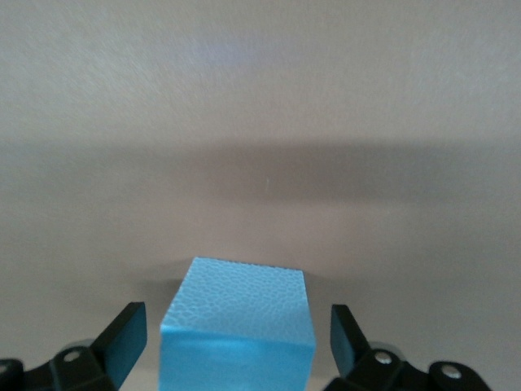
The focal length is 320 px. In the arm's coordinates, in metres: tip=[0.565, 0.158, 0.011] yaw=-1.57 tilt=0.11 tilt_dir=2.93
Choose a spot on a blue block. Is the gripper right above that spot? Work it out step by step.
Blue block: at (235, 322)
Where the gripper would land: (241, 311)
Error right in the image ~ 0.000 m
Error up in the image ~ 0.016 m (measured in the arm's xy plane; from this camera angle, the point appears below the landing spot)
Image right, in the arm's axes = (cos(yaw), sin(yaw)) = (cos(-1.57), sin(-1.57)) = (0.001, -1.000)
Image up, in the arm's axes = (-sin(yaw), cos(yaw)) = (1.000, 0.001)
Move = error right * image right + error up * image up = 0.000 * (0.001, -1.000) + 0.016 * (1.000, 0.001) = (0.016, 0.000) m
New position = tip + move = (0.565, 0.158) + (0.016, 0.000) = (0.581, 0.158) m
Distance to move = sqrt(0.016**2 + 0.000**2) = 0.016 m
Lined up (within 0.02 m)? 0.016 < 0.02, so yes
